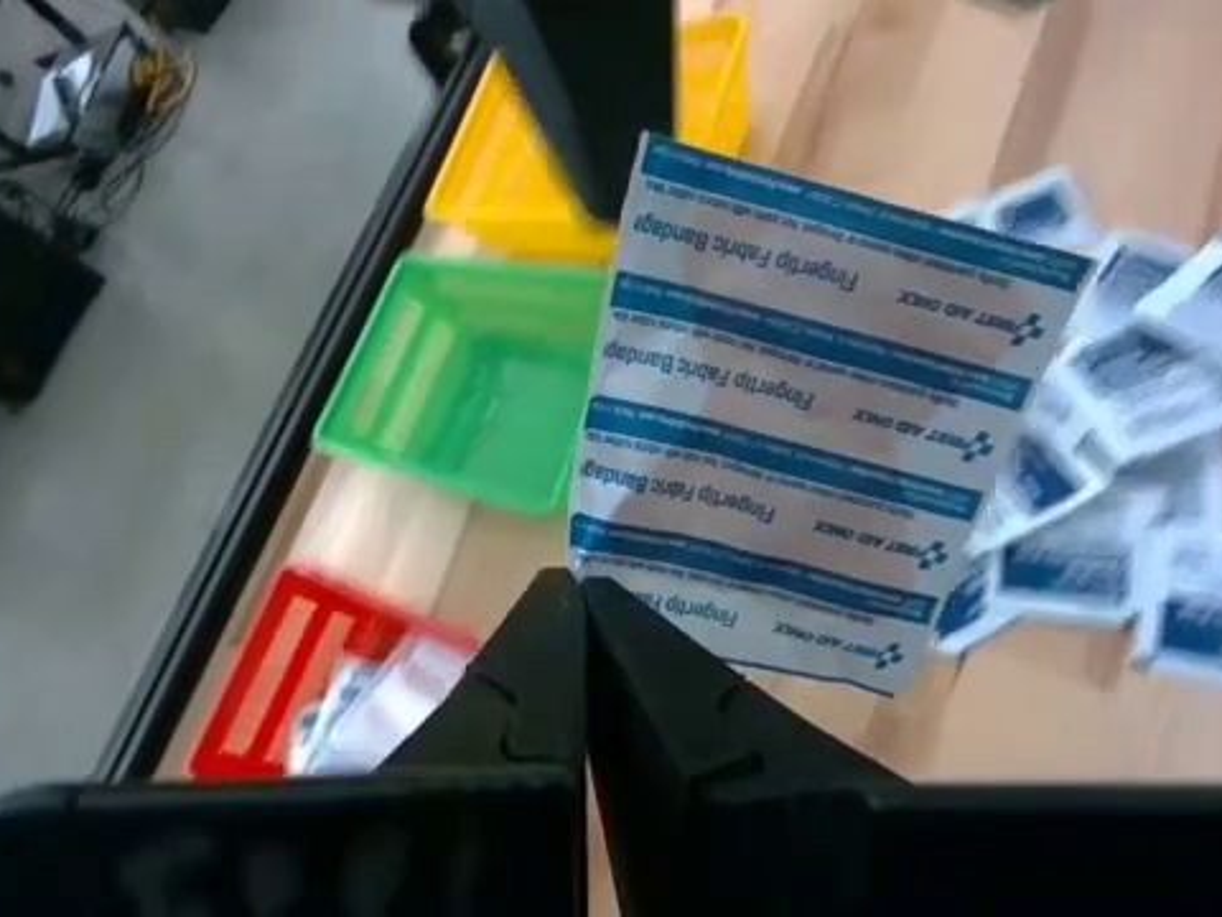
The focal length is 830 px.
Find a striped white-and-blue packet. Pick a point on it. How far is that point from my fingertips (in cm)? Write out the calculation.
Where the fingertips would meet: pixel (590, 609), depth ≈ 11.0 cm
Striped white-and-blue packet: pixel (831, 332), depth ≈ 10.6 cm
Forward = object depth - fingertip depth = 10.6 - 11.0 = -0.4 cm
Right of the fingertips ≈ 3.1 cm
Down from the fingertips ≈ -3.6 cm
Distance = √(forward² + right² + down²) = √((-0.4)² + 3.1² + (-3.6)²) = 4.8 cm
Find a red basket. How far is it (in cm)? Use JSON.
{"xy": [322, 622], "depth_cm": 40.9}
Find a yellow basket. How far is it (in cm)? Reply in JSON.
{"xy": [510, 225], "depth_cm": 41.4}
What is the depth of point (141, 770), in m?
0.46
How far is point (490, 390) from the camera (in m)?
0.45
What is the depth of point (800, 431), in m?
0.11
